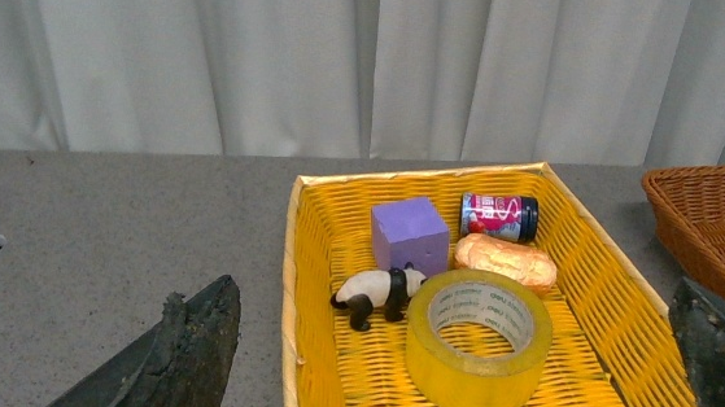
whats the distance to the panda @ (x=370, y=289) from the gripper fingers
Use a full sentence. Distance from the claw tips to the panda @ (x=370, y=289) is estimated at 0.337 meters.
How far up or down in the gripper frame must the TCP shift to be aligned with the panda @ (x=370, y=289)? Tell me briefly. Go 0.214 meters down.
